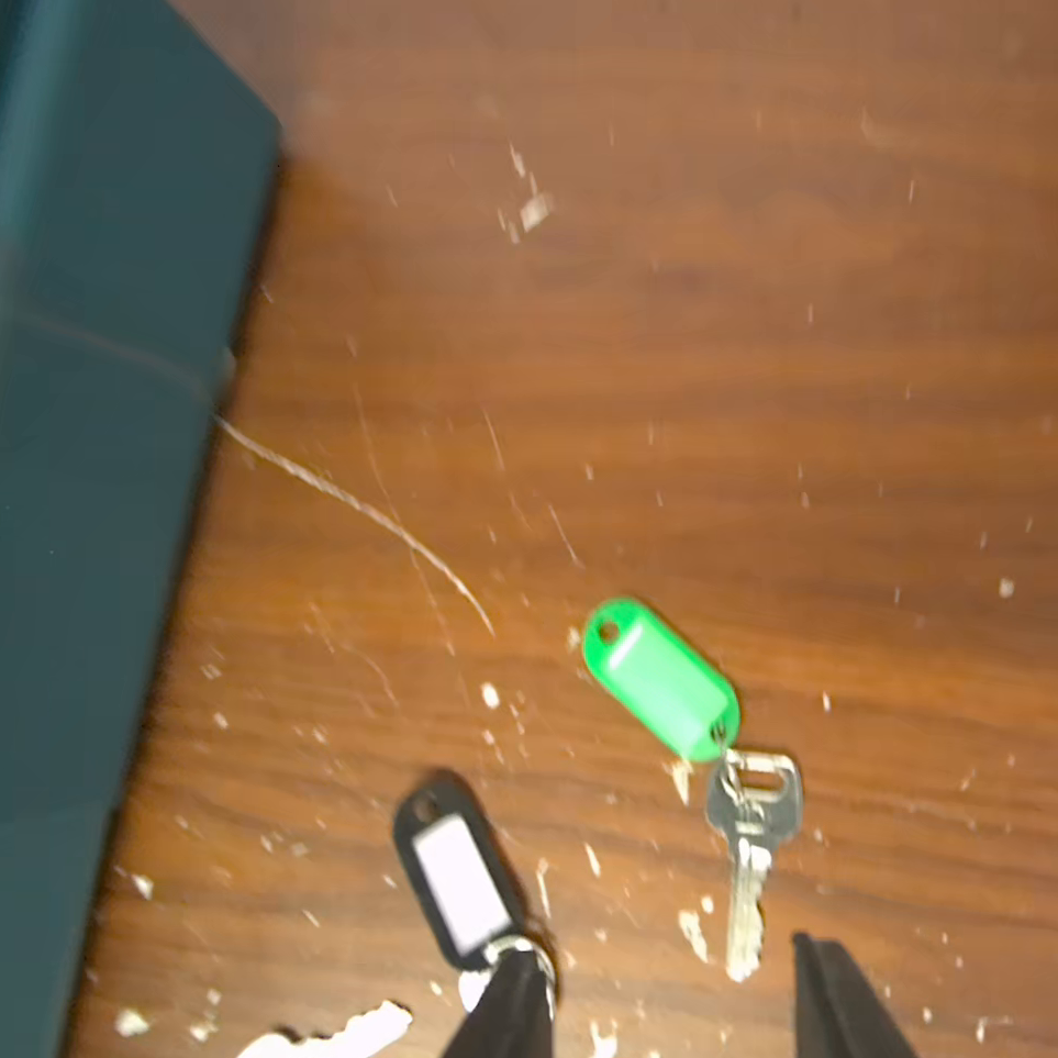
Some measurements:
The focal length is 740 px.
the green-tagged key width estimate: 2 centimetres
the green-tagged key overall length: 5 centimetres
